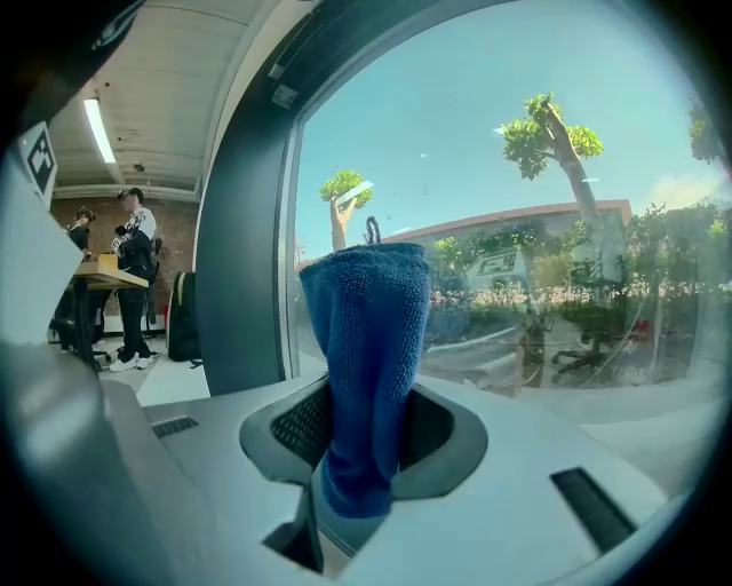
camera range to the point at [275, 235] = 25.8 cm
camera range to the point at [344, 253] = 8.4 cm
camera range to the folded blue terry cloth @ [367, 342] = 7.7 cm
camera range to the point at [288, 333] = 26.8 cm
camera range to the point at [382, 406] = 7.3 cm
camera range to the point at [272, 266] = 25.7 cm
